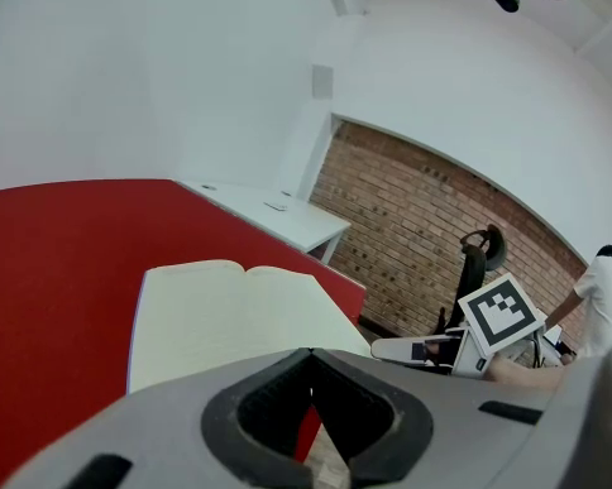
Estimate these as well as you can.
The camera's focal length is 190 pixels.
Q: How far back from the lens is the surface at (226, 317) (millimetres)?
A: The surface at (226, 317) appears at a camera distance of 205 millimetres.
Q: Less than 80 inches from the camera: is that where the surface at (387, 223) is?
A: Yes.
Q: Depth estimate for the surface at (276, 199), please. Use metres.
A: The distance between the lens and the surface at (276, 199) is 1.032 metres.
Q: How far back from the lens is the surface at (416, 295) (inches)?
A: From the viewpoint of this photo, the surface at (416, 295) is 52.9 inches away.
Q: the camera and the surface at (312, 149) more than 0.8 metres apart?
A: Yes.
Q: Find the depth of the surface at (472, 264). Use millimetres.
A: Relative to the camera, the surface at (472, 264) sits at a depth of 531 millimetres.
